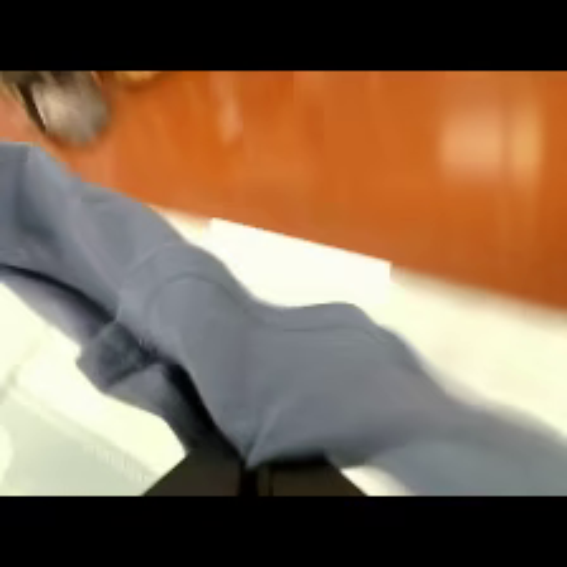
Question: Please determine whether the spot at pixel (565, 307) is closer to the camera than the spot at pixel (16, 365).
a: Yes
b: No
Answer: a

